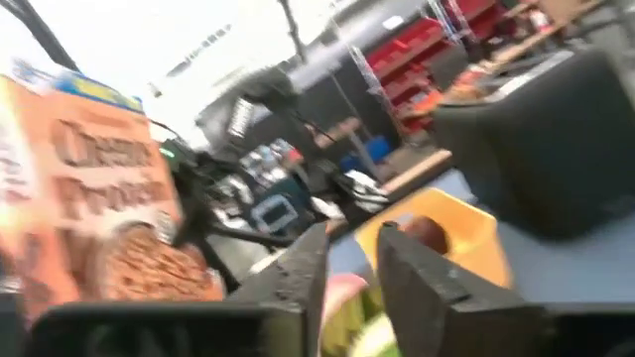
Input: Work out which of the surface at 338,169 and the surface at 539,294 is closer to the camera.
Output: the surface at 539,294
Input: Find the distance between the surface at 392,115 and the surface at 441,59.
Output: approximately 90.2 centimetres
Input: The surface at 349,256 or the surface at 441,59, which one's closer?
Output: the surface at 349,256
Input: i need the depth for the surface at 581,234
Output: approximately 34.2 centimetres
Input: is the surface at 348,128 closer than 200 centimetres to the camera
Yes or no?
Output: no
